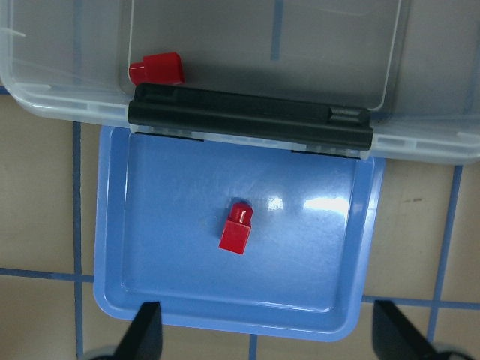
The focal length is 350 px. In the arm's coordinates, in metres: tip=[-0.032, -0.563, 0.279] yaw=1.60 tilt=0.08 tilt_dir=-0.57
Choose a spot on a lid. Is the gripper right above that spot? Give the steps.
Lid: at (169, 190)
Going straight down, the gripper lands at: (261, 189)
Offset right in the picture ~ -0.116 m
Offset up in the picture ~ -0.001 m
Picture right, in the arm's axes = (cos(yaw), sin(yaw)) = (cos(1.60), sin(1.60)) = (-0.029, 1.000)
Picture up, in the arm's axes = (-sin(yaw), cos(yaw)) = (-1.000, -0.029)
Move = offset right * picture right + offset up * picture up = -0.116 * (-0.029, 1.000) + (-0.001) * (-1.000, -0.029) = (0.004, -0.116) m
Target = tip + move = (-0.032, -0.563) + (0.004, -0.116) = (-0.028, -0.679) m
Distance to move = sqrt(0.004**2 + (-0.116)**2) = 0.116 m
Lined up (within 0.02 m)? 0.116 >= 0.02, so no
